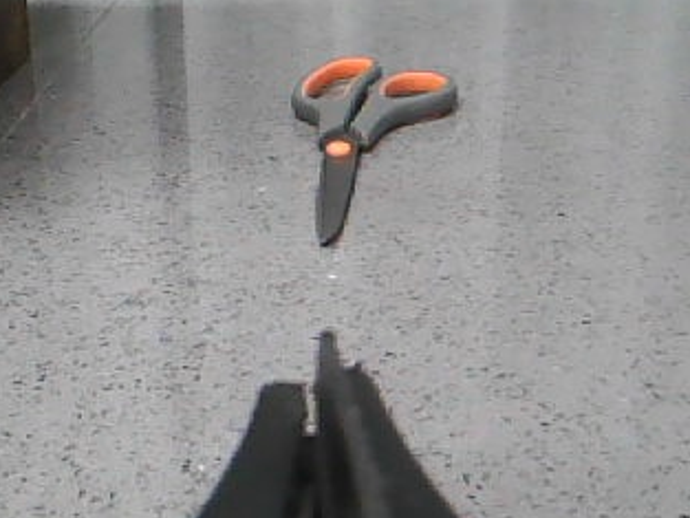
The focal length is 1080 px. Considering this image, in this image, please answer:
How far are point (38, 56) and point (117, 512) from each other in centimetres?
39.6

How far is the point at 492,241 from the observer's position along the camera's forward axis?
0.397m

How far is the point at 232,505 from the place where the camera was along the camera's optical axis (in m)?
0.089

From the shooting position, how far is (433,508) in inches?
3.47

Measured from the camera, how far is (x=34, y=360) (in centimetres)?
31.9

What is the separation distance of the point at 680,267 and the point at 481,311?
0.257ft

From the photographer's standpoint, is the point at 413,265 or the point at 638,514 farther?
the point at 413,265

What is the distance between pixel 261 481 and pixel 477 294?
273mm

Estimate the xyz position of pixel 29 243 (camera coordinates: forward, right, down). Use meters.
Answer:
(0.386, -0.113, -0.005)

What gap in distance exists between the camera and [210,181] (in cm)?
44.0

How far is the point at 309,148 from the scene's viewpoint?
479 mm

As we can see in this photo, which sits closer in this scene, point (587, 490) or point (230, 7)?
point (587, 490)

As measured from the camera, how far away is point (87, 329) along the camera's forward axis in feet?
1.099

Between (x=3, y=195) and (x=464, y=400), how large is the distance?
0.214 meters

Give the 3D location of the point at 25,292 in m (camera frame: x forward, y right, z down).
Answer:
(0.355, -0.105, 0.011)

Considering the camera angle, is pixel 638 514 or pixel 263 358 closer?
pixel 638 514

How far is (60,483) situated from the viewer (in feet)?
0.885
